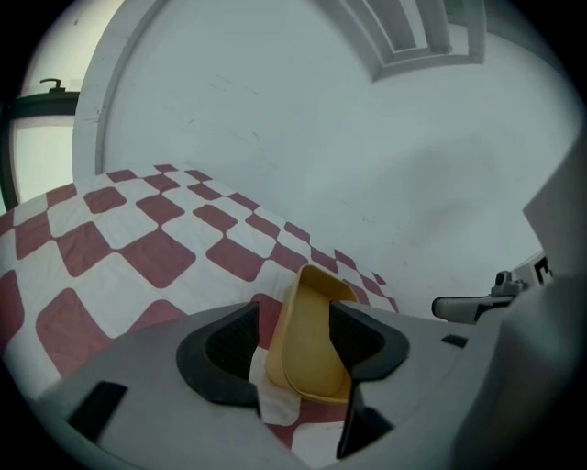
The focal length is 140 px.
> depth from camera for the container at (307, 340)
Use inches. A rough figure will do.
~5 in
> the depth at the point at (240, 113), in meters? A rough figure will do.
~0.38 m
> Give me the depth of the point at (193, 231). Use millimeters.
~196 mm
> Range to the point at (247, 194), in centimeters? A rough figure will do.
~60 cm
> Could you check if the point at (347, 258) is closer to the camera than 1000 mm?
Yes
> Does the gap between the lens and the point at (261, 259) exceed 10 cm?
Yes
